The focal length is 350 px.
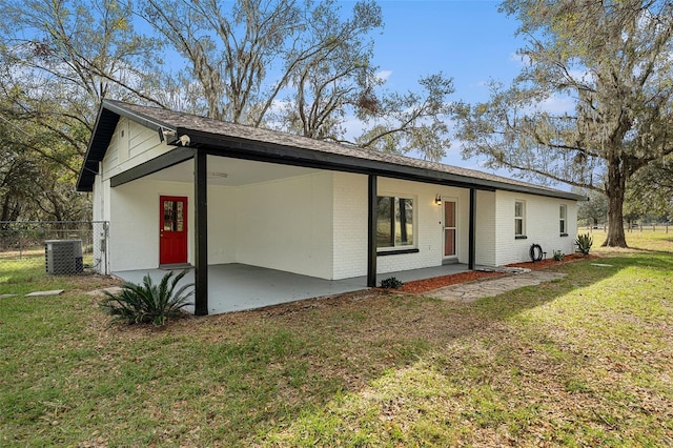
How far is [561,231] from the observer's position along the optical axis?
14.1m

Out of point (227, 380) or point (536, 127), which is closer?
point (227, 380)

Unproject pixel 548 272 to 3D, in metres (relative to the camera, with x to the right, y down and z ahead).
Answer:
(5.75, 1.33, 9.50)

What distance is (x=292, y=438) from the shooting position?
236 centimetres

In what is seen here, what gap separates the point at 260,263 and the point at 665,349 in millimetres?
8453

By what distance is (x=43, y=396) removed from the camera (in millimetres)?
2887

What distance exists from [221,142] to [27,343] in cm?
324

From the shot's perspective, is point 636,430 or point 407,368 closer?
point 636,430

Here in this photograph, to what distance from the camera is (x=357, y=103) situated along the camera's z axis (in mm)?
18469

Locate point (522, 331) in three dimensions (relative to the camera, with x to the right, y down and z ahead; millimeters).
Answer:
(2385, 1385, 4500)

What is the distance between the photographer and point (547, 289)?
713cm

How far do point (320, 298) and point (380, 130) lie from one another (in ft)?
49.3

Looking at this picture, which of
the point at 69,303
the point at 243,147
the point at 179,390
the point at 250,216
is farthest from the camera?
the point at 250,216

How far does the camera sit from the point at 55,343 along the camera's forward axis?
13.3 feet

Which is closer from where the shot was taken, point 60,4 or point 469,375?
point 469,375

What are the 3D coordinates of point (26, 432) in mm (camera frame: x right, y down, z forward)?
(-2159, 1455, 2441)

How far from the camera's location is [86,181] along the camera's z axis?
11633mm

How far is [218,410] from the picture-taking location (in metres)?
2.69

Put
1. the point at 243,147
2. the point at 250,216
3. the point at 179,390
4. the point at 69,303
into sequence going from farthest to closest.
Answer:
the point at 250,216 > the point at 69,303 > the point at 243,147 > the point at 179,390

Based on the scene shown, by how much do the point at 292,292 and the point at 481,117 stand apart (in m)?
16.3

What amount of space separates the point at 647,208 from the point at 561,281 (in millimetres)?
22338

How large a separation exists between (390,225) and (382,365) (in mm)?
5770

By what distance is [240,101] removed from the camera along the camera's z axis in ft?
55.9
